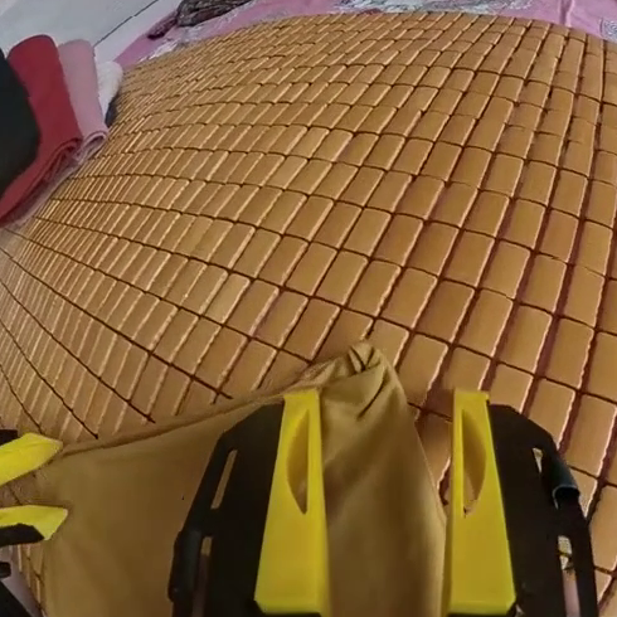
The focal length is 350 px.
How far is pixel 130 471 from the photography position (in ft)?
0.614

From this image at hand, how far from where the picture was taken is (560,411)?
120 mm

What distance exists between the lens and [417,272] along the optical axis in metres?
0.182

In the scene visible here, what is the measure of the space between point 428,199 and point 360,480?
0.163 metres

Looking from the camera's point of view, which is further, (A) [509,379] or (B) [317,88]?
(B) [317,88]

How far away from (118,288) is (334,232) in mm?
177

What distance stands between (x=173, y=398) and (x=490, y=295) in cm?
18.4

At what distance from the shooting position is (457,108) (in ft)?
0.776

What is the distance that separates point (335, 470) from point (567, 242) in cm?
17.0

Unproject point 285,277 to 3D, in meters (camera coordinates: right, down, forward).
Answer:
(-0.014, -0.018, 0.214)

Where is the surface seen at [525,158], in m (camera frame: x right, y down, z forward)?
(0.133, -0.106, 0.194)

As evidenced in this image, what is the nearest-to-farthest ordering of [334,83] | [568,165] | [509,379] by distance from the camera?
[509,379], [568,165], [334,83]

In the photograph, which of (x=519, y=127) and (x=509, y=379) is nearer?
(x=509, y=379)

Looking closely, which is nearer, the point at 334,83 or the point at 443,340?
the point at 443,340

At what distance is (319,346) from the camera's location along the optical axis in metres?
0.182

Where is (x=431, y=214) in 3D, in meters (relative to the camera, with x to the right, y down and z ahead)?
(0.069, -0.057, 0.199)

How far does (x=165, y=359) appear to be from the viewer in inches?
8.47

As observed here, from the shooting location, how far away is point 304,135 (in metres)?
0.280

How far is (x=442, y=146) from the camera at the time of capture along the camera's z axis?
8.73 inches

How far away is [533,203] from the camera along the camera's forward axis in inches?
6.96

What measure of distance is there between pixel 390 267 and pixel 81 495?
0.247 meters

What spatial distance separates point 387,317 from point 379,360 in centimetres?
2.4

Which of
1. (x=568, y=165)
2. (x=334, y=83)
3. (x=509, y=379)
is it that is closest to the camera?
(x=509, y=379)
